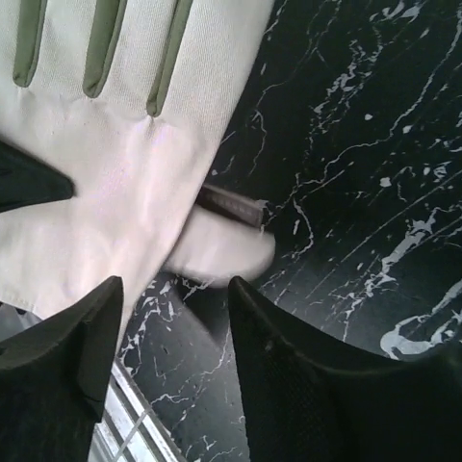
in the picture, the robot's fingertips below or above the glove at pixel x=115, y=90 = below
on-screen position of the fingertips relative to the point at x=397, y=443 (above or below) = above
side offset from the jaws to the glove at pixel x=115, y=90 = 3.1 centimeters left
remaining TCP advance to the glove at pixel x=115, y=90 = 9.2 centimeters
